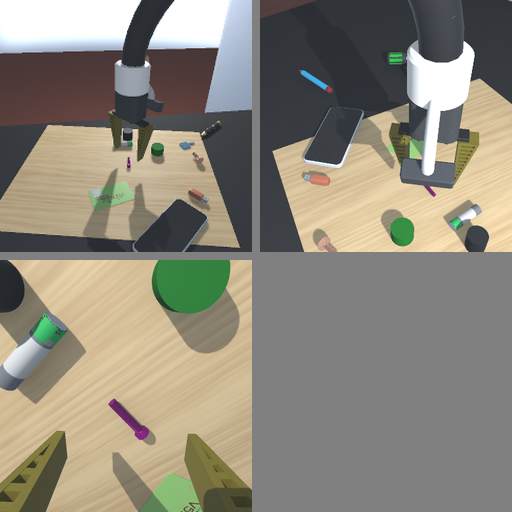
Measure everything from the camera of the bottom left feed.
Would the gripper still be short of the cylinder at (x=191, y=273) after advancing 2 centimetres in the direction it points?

No.

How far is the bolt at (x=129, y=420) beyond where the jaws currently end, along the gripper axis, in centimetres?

2.4 centimetres along the approach axis.

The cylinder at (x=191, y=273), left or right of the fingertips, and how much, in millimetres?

Should be 29 millimetres to the right.

